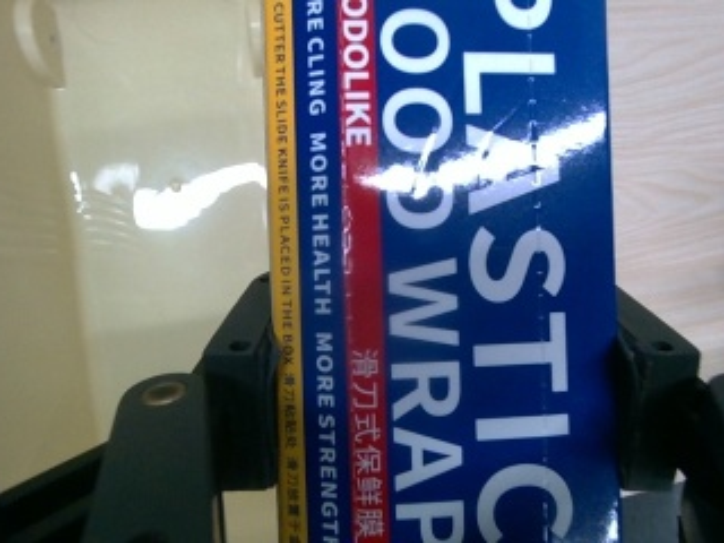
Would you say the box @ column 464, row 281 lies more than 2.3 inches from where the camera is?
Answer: yes
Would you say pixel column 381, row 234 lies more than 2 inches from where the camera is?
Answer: yes
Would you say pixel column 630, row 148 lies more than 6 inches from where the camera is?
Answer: yes
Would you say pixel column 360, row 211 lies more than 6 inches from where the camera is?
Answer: no
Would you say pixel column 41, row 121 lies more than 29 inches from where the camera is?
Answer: no
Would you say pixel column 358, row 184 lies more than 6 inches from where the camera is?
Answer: no
